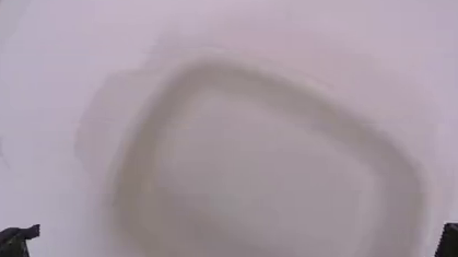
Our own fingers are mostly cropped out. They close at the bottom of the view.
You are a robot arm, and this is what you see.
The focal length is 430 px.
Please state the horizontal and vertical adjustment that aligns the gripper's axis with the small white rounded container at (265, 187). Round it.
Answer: right: 1 inch, down: 4 inches
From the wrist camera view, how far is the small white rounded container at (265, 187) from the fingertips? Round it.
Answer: 8 inches
